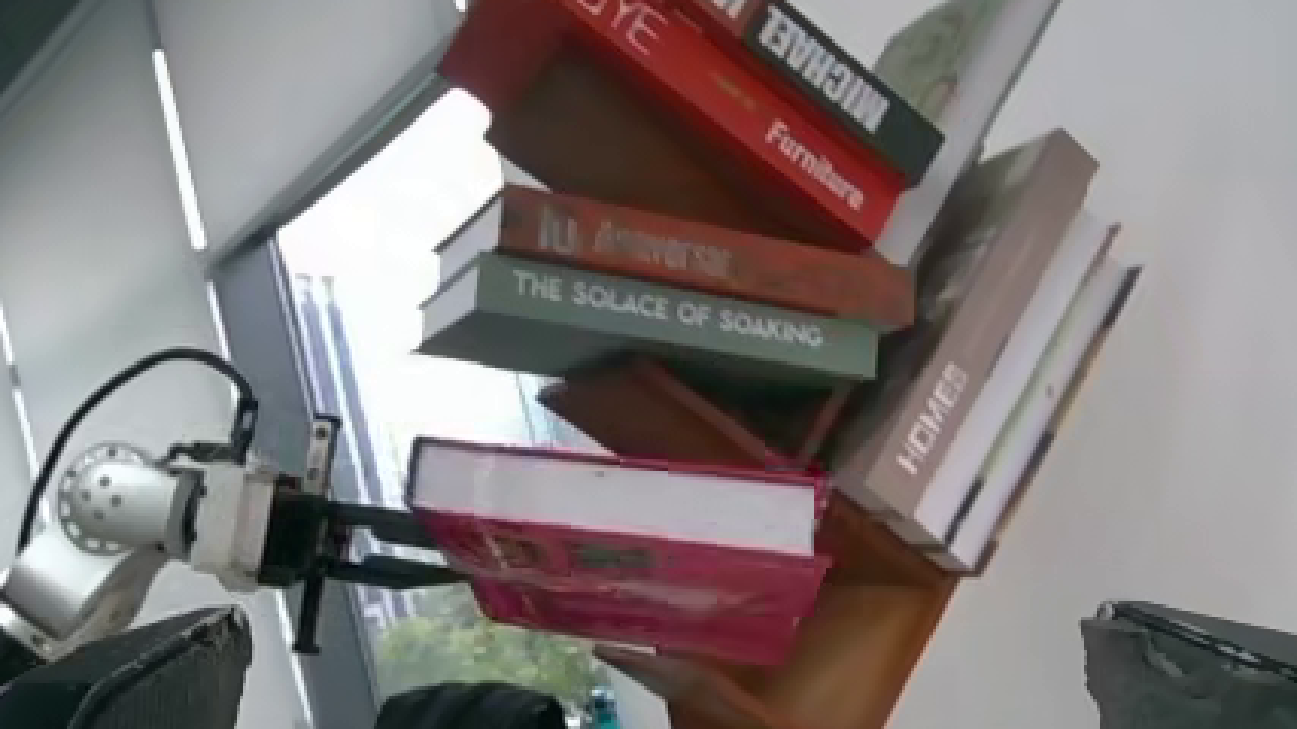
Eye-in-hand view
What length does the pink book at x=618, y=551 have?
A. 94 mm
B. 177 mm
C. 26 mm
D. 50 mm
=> B
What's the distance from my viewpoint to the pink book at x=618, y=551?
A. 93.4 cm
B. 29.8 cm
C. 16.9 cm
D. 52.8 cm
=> D
